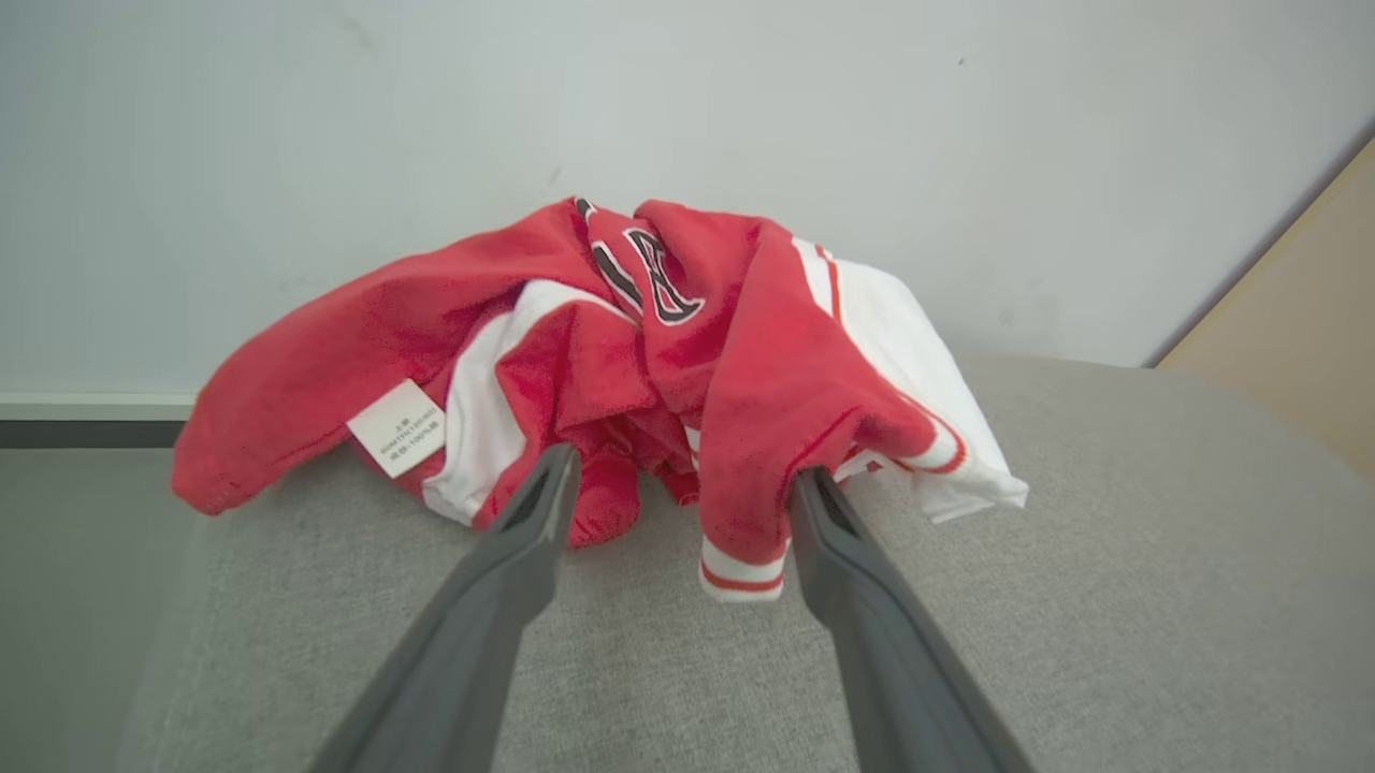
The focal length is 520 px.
How wide is the white tag from the gripper's point of view?
A) 4.1 centimetres B) 6.6 centimetres C) 2.6 centimetres D) 10.7 centimetres
C)
Any idea how far the seat is from the white tag?
A) 7.3 centimetres B) 14.0 centimetres C) 27.0 centimetres D) 51.9 centimetres
C)
Of the seat and the white tag, which is a longer way from the camera?
A) the white tag B) the seat
B)
Compute the depth of the clothing in camera coordinates.
A) 29.2 centimetres B) 54.2 centimetres C) 8.4 centimetres D) 15.7 centimetres
D)
